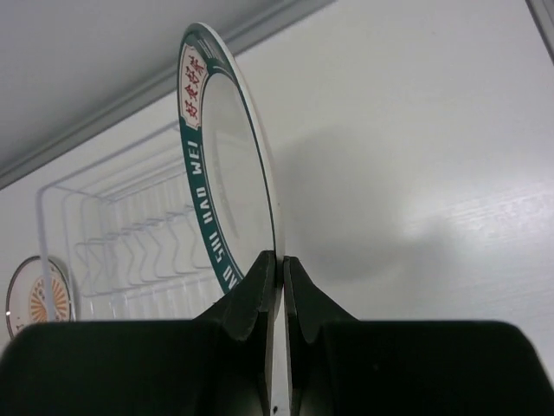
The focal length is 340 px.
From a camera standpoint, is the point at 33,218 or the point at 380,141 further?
the point at 33,218

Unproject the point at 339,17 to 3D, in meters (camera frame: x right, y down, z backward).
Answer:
(0.076, -0.261, -0.453)

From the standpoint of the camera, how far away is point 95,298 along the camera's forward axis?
61.0 centimetres

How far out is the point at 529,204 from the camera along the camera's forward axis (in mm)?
354

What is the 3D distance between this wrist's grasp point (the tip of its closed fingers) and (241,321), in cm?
7.4

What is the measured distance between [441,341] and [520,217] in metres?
0.400

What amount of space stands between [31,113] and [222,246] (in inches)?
23.61

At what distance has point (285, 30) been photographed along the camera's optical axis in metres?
0.486

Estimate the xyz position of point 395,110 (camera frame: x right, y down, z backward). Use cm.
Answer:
(13.7, -12.5, -41.6)

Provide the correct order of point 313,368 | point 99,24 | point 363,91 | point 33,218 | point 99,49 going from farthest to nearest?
point 33,218 → point 99,49 → point 99,24 → point 363,91 → point 313,368

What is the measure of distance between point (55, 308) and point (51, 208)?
0.649 feet

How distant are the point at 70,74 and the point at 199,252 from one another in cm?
36.6

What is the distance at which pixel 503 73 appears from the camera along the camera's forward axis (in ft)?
1.218

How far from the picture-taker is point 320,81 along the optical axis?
18.03 inches

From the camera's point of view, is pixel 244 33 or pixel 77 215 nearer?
pixel 244 33

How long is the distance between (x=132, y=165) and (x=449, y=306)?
1.743 feet

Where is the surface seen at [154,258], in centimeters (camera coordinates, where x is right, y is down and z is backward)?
(-21.2, 7.6, -55.8)

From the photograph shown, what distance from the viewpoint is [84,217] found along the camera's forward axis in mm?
635

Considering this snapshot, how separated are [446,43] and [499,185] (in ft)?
0.580

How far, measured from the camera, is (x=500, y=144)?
368 mm

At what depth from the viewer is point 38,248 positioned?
0.687 meters

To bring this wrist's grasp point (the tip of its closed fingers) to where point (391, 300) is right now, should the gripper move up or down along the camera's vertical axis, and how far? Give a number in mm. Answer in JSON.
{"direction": "down", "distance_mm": 83}

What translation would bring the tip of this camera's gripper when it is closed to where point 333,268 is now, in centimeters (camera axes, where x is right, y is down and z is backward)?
(6.7, 5.0, -28.5)

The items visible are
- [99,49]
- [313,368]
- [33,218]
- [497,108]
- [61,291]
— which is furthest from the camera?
[33,218]

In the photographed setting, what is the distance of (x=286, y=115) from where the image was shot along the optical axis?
47.6cm

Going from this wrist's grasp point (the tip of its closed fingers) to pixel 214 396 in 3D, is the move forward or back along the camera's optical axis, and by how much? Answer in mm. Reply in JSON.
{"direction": "back", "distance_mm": 114}
